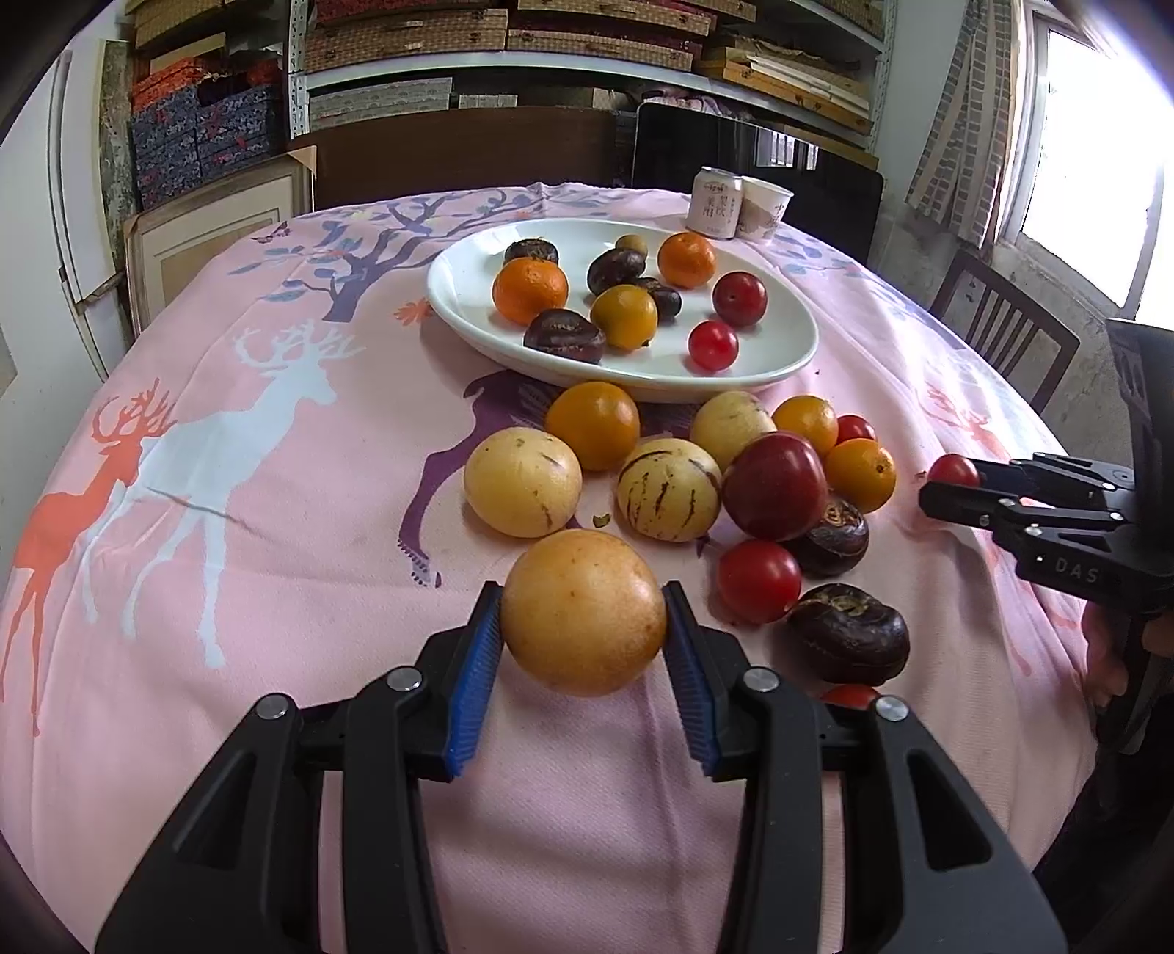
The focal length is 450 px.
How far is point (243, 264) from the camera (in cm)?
35.6
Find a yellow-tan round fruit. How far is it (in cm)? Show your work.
Location: (580, 597)
Opposite edges: (523, 554), (641, 672)
Size in pixels = √((641 − 523)² + (672 − 554)²) = 167 px
Actual size ≈ 4.1 cm
Depth = focal length × actual size / size in pixels = 450 × 4.1 / 167 = 11.0 cm
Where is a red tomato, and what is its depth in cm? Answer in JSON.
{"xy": [760, 577], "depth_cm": 13.7}
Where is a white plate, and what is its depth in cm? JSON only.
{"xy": [462, 273], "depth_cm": 28.2}
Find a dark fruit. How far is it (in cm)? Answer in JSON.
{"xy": [850, 637], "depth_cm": 11.4}
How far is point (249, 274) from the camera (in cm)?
33.3
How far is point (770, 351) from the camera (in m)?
0.26
